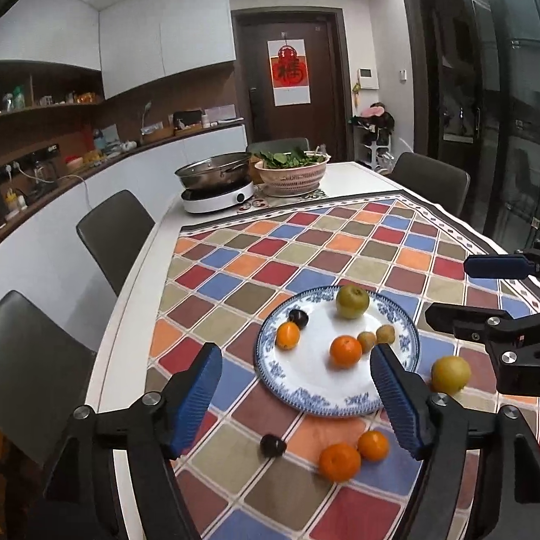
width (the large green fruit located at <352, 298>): 4.6 cm.
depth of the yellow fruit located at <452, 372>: 24.0 cm.
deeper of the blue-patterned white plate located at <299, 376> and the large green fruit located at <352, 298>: The large green fruit.
